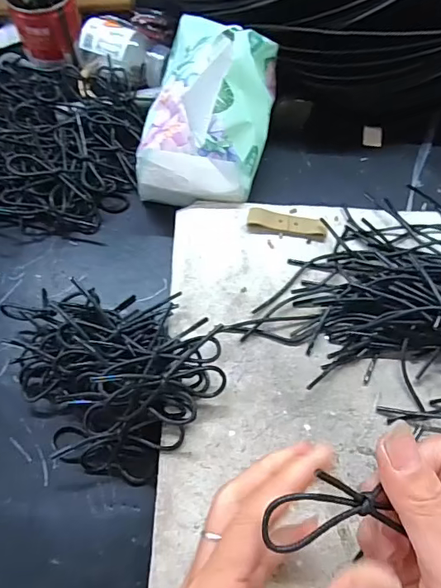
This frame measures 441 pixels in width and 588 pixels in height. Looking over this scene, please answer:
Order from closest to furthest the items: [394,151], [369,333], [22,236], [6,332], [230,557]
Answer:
[230,557], [369,333], [6,332], [22,236], [394,151]

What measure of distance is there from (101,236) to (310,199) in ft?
0.604

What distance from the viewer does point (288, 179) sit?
42.3 cm

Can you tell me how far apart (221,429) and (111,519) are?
8.6cm

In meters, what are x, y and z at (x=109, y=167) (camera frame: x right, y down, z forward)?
(-0.098, -0.112, 0.409)

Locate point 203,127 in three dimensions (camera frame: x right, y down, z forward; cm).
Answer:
(-1.2, -12.1, 33.8)

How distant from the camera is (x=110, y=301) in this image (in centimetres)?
35.3

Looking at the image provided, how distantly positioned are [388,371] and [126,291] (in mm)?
199

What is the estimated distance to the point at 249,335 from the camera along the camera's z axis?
0.314 meters

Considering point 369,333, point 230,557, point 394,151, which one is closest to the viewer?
point 230,557

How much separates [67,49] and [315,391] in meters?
0.415

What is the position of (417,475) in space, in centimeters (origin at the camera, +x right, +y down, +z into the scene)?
(7.6, 7.0, 18.0)

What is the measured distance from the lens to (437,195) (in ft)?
1.354

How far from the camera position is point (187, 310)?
323 mm

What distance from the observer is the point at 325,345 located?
0.312m

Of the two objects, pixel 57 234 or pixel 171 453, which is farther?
pixel 57 234

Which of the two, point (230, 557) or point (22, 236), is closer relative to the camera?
point (230, 557)

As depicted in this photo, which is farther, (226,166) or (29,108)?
(29,108)

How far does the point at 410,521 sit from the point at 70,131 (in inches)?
14.72

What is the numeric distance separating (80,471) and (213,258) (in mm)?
170

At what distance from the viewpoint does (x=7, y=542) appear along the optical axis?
0.889 ft

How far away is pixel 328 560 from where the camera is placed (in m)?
0.250

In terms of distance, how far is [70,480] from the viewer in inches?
11.47
